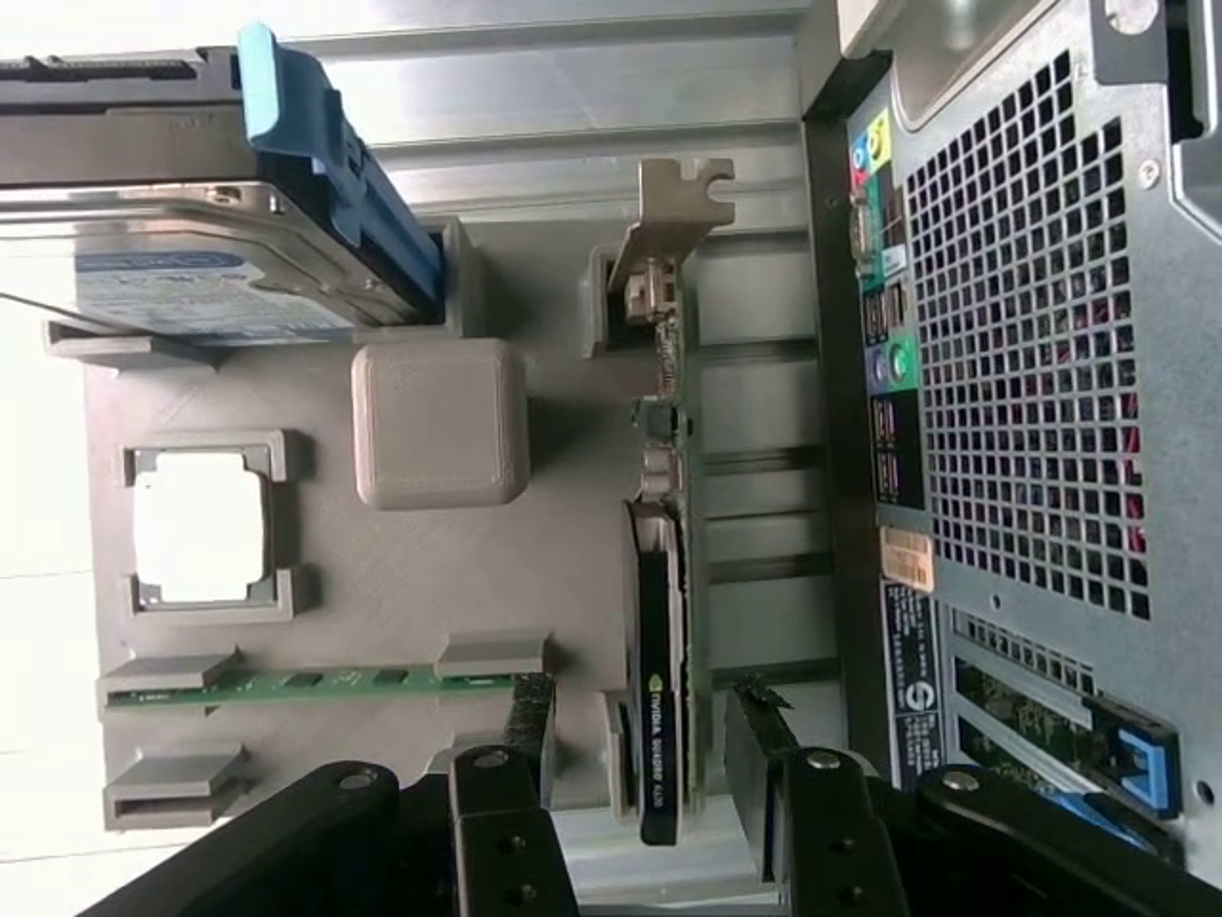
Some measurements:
Input: Measure the width of the square grey block at pixel (x=440, y=405) from the image. No need to be exact.
Output: 29 millimetres
Input: What's the camera depth reading for the square grey block at pixel (x=440, y=405)?
A. 128 millimetres
B. 279 millimetres
Output: A
